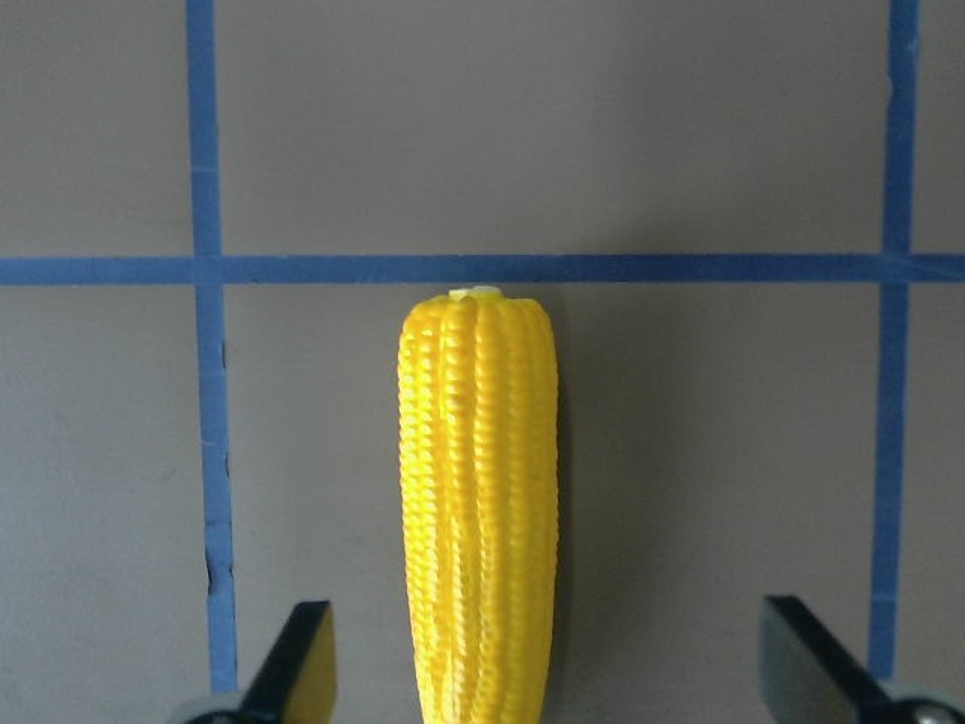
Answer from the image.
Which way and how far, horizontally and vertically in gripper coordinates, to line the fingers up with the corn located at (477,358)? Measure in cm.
left 1.5 centimetres and up 5.5 centimetres
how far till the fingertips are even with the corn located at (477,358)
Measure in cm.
4.6 centimetres
